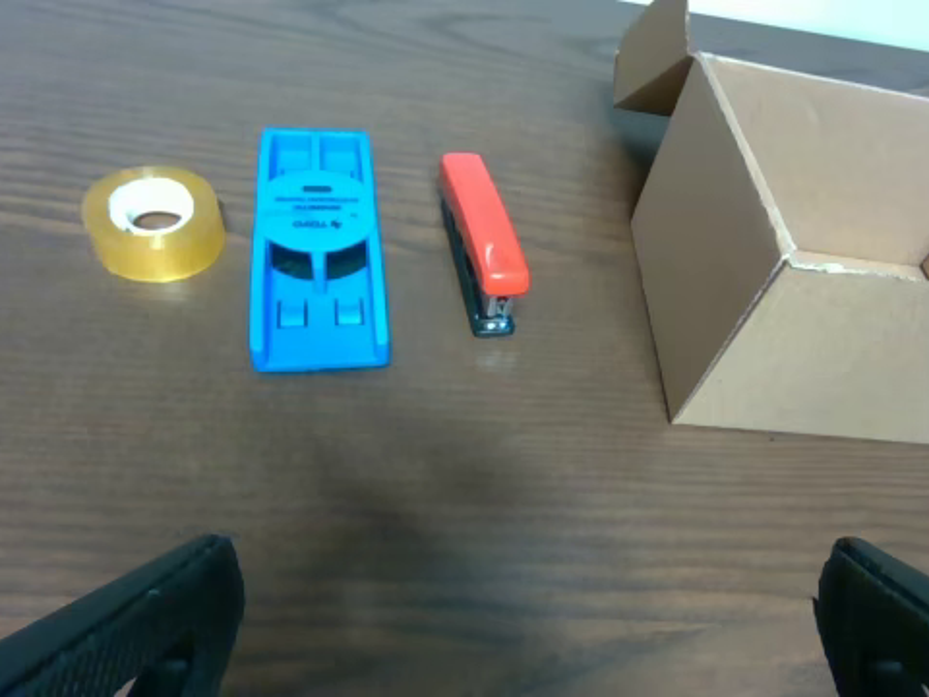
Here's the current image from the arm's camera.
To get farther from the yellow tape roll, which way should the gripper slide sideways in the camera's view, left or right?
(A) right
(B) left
A
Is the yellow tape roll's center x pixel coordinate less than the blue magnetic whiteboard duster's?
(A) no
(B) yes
B
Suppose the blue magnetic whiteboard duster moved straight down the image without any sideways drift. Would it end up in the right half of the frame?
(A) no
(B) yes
A
